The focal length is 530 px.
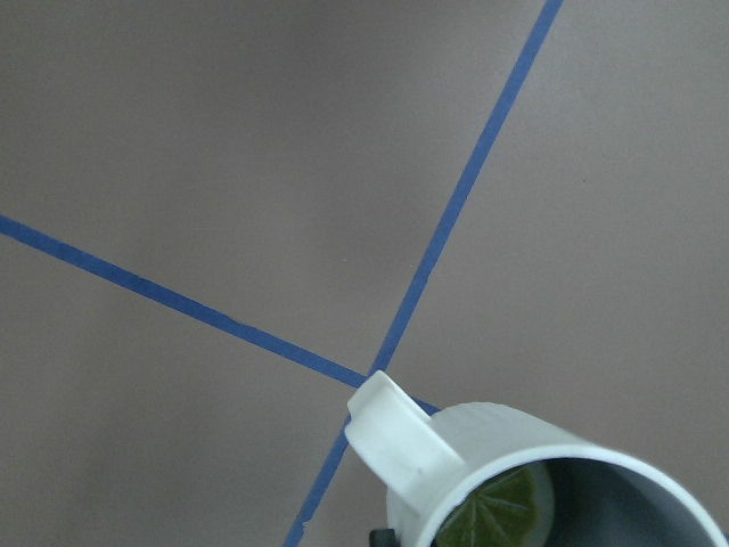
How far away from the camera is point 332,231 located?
0.334 meters

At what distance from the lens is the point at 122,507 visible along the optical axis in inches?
13.12

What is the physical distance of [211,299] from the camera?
1.073ft

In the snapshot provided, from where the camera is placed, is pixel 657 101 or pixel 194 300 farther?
pixel 657 101

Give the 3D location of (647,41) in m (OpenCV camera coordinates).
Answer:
(0.188, -0.156, 0.351)

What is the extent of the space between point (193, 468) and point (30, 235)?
172 millimetres

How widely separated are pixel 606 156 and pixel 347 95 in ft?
0.585

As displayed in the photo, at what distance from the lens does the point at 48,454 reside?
322 mm

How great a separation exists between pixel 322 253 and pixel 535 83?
0.176 meters

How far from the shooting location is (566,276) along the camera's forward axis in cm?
36.3

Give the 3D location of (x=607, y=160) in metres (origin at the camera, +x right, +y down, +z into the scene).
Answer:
(0.163, -0.079, 0.357)

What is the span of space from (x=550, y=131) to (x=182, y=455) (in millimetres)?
316

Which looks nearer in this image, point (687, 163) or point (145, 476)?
point (145, 476)

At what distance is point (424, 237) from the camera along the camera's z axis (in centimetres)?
34.4

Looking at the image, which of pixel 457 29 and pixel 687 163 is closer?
pixel 457 29

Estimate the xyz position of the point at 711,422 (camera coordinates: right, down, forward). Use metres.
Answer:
(0.260, 0.109, 0.395)

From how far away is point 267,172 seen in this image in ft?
1.060

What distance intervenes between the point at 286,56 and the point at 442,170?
118 millimetres

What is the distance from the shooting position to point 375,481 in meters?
0.359

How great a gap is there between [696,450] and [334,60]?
1.252ft

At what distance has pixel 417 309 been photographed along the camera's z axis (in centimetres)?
34.9
